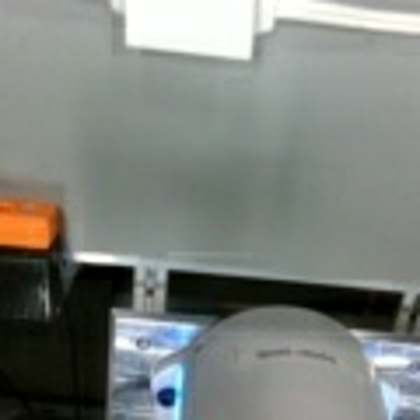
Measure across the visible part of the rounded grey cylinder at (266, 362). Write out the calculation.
Physical size ≈ 12.1 cm
Edges: (190, 362), (365, 362)
Size in the image = 365 - 190 = 175 px
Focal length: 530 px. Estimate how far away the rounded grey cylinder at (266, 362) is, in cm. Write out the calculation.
Depth = focal length × physical size / size in the image = 530 × 12.1 / 175 = 36.6 cm
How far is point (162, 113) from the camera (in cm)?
21.7
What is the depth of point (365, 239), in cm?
24.1
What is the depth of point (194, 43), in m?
0.180
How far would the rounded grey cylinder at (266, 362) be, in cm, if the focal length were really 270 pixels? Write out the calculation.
Depth = focal length × physical size / size in the image = 270 × 12.1 / 175 = 18.7 cm
